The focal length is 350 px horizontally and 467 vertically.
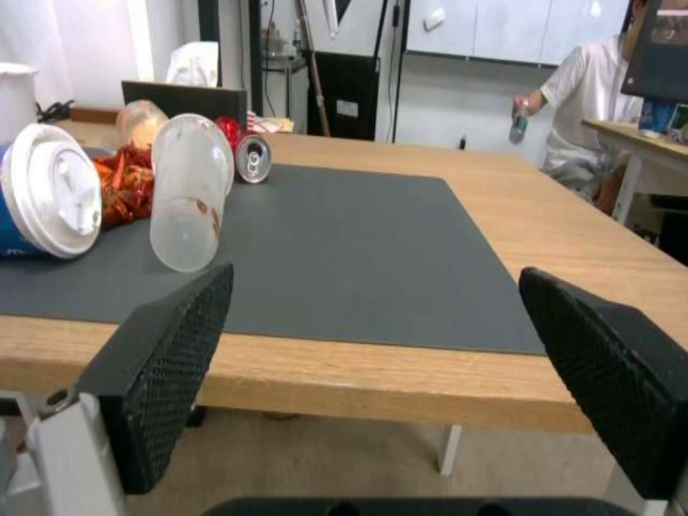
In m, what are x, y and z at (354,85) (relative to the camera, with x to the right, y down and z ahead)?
(0.064, -0.992, 2.602)

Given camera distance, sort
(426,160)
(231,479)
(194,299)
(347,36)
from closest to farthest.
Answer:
(194,299) → (426,160) → (231,479) → (347,36)

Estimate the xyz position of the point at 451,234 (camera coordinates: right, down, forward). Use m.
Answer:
(0.120, -0.023, 0.396)

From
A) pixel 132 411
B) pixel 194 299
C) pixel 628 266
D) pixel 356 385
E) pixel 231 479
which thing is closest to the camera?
pixel 132 411

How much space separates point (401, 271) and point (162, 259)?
0.21 meters

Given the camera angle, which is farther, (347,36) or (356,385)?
(347,36)

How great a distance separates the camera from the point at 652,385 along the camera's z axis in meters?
0.07

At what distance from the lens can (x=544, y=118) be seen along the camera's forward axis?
2.76m

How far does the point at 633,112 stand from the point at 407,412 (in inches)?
75.17

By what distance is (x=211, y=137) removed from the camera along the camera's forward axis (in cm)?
36.5

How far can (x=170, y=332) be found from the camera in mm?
75

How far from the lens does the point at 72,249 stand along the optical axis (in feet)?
0.99

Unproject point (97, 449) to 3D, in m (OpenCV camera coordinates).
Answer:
(-0.040, 0.023, 0.056)

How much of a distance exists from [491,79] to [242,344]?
2.97 meters

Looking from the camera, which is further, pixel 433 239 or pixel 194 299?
pixel 433 239

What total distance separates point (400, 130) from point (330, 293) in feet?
8.92

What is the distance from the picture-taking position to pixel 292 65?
6.019 ft

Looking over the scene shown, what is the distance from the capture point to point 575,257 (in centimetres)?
36.4

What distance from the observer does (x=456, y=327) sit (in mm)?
262

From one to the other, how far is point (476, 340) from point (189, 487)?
971mm

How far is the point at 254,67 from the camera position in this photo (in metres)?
1.32

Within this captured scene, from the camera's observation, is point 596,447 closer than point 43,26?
No

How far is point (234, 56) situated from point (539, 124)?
2476 mm
